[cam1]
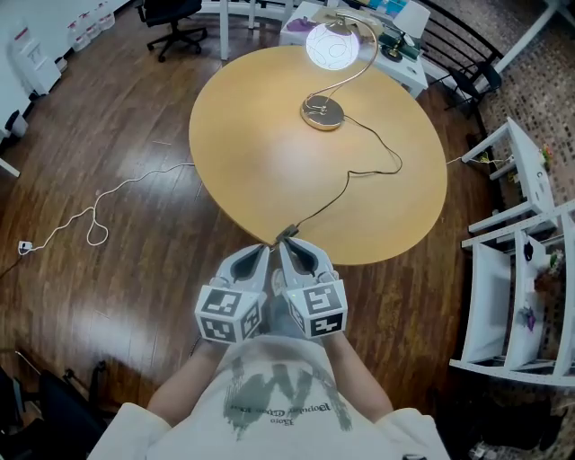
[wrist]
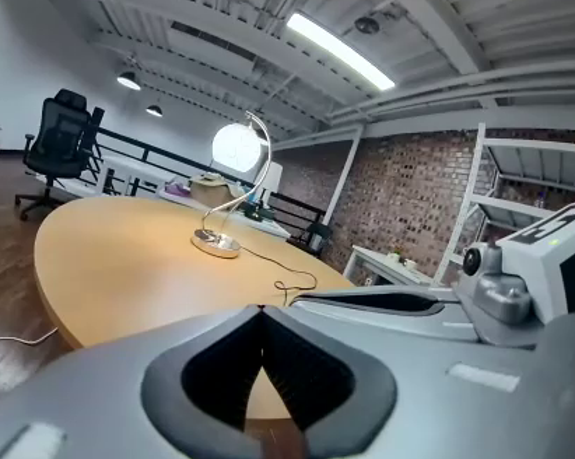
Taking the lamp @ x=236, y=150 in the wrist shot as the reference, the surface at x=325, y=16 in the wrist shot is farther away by 1.11 meters.
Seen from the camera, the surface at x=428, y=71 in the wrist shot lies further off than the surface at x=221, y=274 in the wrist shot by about 1.40 meters.
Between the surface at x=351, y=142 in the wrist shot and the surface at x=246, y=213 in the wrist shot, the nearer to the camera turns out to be the surface at x=246, y=213 in the wrist shot.
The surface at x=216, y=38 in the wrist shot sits 2.20 meters from the camera.
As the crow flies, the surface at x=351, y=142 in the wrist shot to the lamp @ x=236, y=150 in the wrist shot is 3.56 meters.
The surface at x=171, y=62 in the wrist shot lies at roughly 3.06 meters from the camera.
